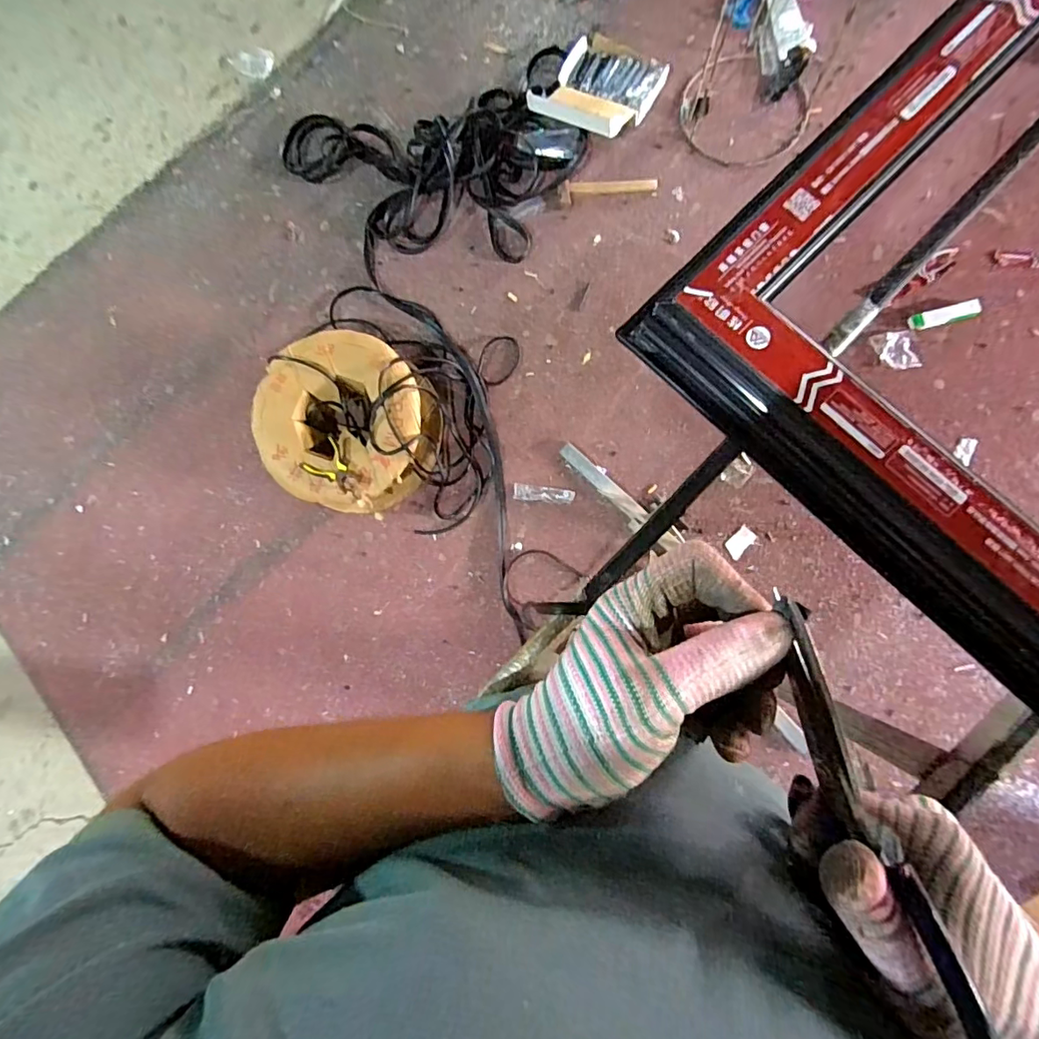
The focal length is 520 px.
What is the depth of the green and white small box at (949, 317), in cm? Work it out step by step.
Edges: (907, 325), (982, 306)
Real size ≈ 20.8 cm
Size in the image = √((982 − 907)² + (325 − 306)²) = 77 px
Distance from the camera = focal length × real size ÷ size in the image = 520 × 20.8 ÷ 77 = 140.5 cm
